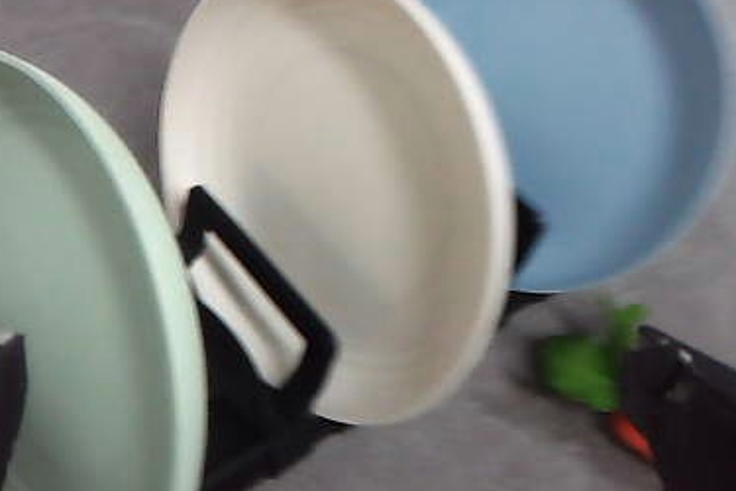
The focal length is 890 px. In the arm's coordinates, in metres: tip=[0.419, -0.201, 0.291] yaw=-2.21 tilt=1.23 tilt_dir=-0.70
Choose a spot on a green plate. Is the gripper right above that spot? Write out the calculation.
Green plate: at (16, 218)
Where the gripper would land: below the picture
Error right in the picture ≈ -0.095 m
Error up in the picture ≈ 0.161 m
Picture right, in the arm's axes = (cos(yaw), sin(yaw)) = (cos(-2.21), sin(-2.21)) = (-0.597, -0.803)
Picture up, in the arm's axes = (-sin(yaw), cos(yaw)) = (0.803, -0.597)
Move = error right × picture right + error up × picture up = -0.095 × (-0.597, -0.803) + 0.161 × (0.803, -0.597) = (0.186, -0.020) m
Goal = tip + move = (0.419, -0.201) + (0.186, -0.020) = (0.605, -0.221) m
Length of the move = √(0.186² + (-0.020)²) = 0.187 m
Lined up (within 0.02 m)? 0.187 ≥ 0.02, so no
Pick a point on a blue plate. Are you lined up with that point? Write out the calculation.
Blue plate: at (593, 42)
Where the gripper would land: below the picture
Error right in the picture ≈ 0.161 m
Error up in the picture ≈ 0.319 m
Picture right, in the arm's axes = (cos(yaw), sin(yaw)) = (cos(-2.21), sin(-2.21)) = (-0.597, -0.803)
Picture up, in the arm's axes = (-sin(yaw), cos(yaw)) = (0.803, -0.597)
Move = error right × picture right + error up × picture up = 0.161 × (-0.597, -0.803) + 0.319 × (0.803, -0.597) = (0.160, -0.320) m
Goal = tip + move = (0.419, -0.201) + (0.160, -0.320) = (0.579, -0.521) m
Length of the move = √(0.160² + (-0.320)²) = 0.358 m
Lined up (within 0.02 m)? 0.358 ≥ 0.02, so no
